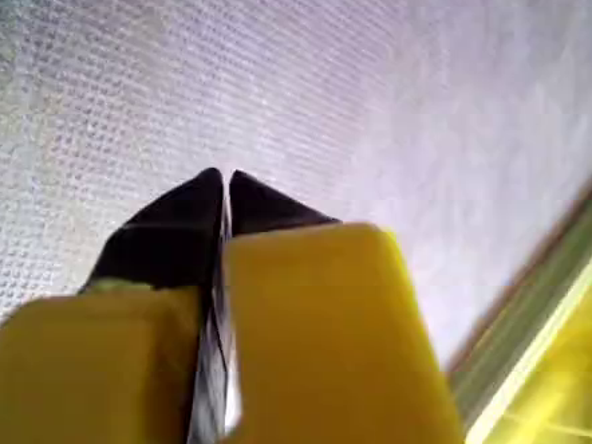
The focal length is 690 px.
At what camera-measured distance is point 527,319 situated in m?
0.34

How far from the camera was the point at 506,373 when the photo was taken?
32.5 cm

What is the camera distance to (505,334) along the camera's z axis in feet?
1.09

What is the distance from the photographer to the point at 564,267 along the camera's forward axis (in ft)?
1.14

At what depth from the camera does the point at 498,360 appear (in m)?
0.33

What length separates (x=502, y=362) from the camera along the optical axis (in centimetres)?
32.8
